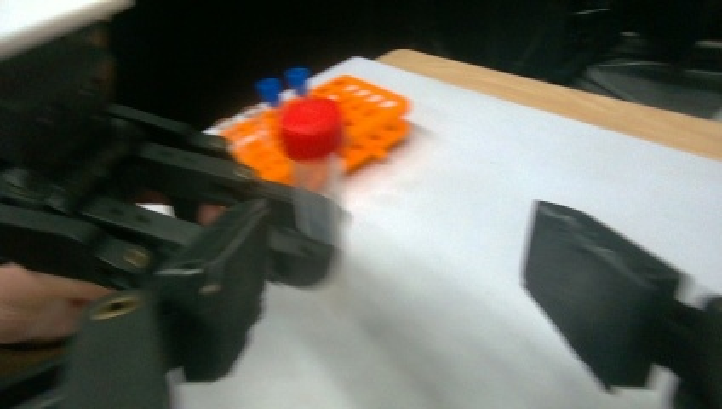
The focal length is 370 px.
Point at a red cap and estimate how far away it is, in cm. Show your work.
Position in the image: (312, 125)
Edge pixels: (281, 129), (341, 129)
Span in pixels = 341 - 281 = 60 px
Actual span ≈ 1.7 cm
Distance from the camera = focal length · actual span / span in pixels = 370 · 1.7 / 60 = 10.5 cm
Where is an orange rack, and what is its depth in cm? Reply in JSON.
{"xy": [375, 108], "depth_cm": 38.2}
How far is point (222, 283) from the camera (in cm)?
6.5
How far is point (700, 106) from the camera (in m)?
1.349
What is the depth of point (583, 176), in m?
0.322
